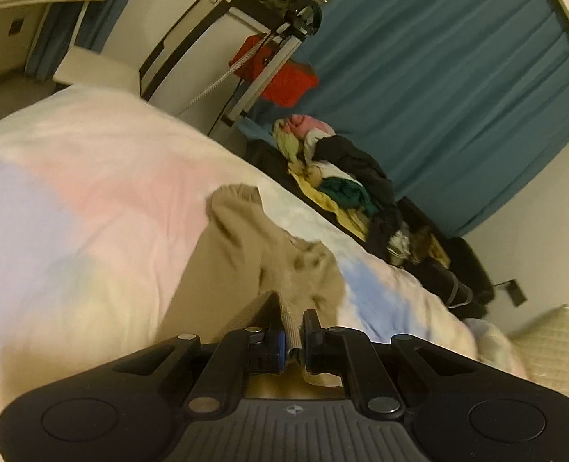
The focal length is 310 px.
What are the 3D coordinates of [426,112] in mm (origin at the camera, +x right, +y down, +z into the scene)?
(781, -671, 1480)

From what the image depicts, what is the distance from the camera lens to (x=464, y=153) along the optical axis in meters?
1.61

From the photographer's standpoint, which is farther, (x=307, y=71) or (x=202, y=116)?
(x=202, y=116)

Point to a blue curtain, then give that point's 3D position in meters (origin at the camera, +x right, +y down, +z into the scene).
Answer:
(456, 60), at (0.924, -0.948, 1.280)

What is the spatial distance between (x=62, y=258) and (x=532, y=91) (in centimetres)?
226.3

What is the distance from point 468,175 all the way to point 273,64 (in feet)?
4.80

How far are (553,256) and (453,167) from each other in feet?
2.80

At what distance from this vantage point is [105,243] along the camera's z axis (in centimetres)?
33.1

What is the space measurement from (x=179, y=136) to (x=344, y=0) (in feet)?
3.80

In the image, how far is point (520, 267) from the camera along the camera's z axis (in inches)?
57.18

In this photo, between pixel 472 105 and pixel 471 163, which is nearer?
pixel 472 105

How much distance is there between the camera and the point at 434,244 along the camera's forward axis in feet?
5.12

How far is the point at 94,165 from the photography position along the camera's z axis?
38.1 centimetres

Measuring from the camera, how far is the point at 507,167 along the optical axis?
163.1 centimetres

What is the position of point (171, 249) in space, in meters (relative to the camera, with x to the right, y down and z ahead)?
(-0.157, 0.024, 0.404)

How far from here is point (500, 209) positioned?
5.895 feet

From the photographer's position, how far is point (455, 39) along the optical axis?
120.8cm

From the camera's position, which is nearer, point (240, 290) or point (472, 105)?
point (240, 290)

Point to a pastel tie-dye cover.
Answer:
(87, 203)
